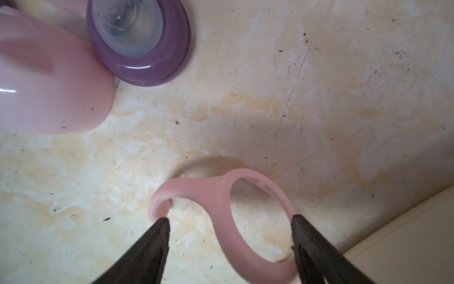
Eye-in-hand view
Input: Need the vertical delta between the gripper's pointing axis and the purple teat collar at (x=147, y=71) in tool coordinates.
Options: up: 3.1 inches | down: 3.1 inches
Output: up: 3.1 inches
Input: For a straight-on approach to the pink cap at (x=49, y=85), what lateral and vertical repositioning does the gripper need first?
Options: right: 3.8 inches and down: 2.9 inches | right: 3.8 inches and up: 2.9 inches | left: 3.8 inches and down: 2.9 inches | left: 3.8 inches and up: 2.9 inches
Output: left: 3.8 inches and up: 2.9 inches
Input: how much do we shift the wrist sideways to center the fingers on the purple teat collar at (x=147, y=71)
Options: right: 2.2 inches | left: 2.2 inches
Output: left: 2.2 inches
